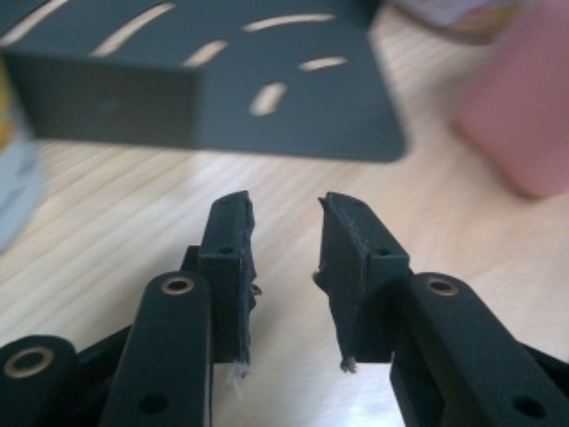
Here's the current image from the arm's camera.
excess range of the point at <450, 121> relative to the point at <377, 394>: 0.084 metres
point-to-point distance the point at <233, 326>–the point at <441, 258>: 0.110 metres
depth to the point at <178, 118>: 0.141 metres
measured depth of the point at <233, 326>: 0.074 metres
